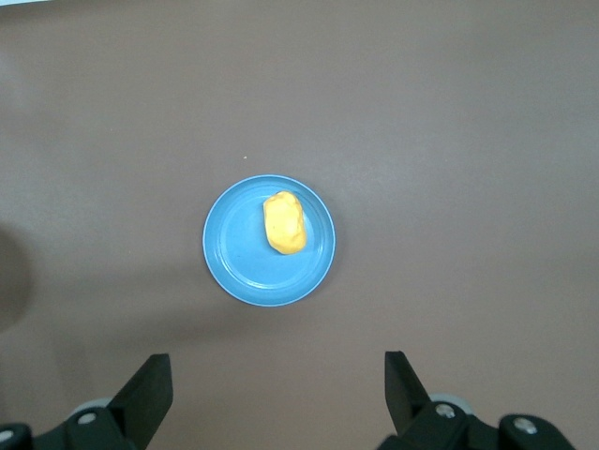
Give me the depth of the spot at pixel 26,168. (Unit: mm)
The spot at pixel 26,168 appears at a camera distance of 555 millimeters.
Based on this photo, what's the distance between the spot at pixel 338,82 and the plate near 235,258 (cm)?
The distance separating the spot at pixel 338,82 and the plate near 235,258 is roughly 31.4 centimeters.
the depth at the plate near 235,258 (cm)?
The range from the camera to the plate near 235,258 is 55.8 centimeters.
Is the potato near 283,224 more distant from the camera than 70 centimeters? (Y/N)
N.
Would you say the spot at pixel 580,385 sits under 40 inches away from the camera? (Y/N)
Y.
